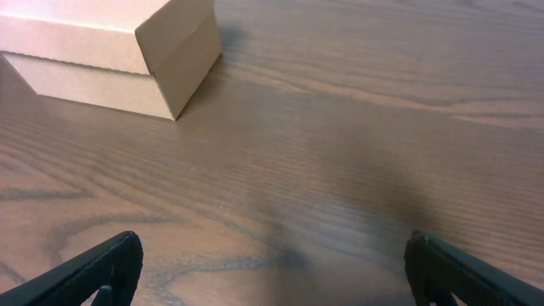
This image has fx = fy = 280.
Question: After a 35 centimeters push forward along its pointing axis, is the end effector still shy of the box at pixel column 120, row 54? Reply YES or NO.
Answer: NO

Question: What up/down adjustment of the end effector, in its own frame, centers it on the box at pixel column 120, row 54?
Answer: Move the gripper 0.050 meters up.

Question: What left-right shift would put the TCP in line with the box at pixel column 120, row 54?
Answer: Best guess: 0.127 meters left.

